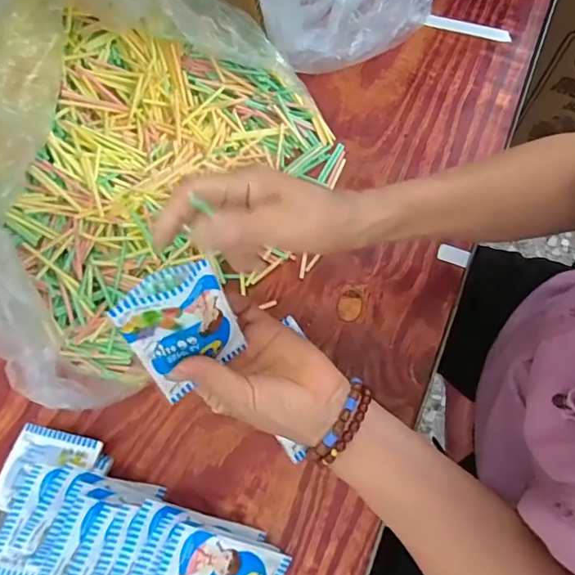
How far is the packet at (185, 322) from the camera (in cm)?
31.5
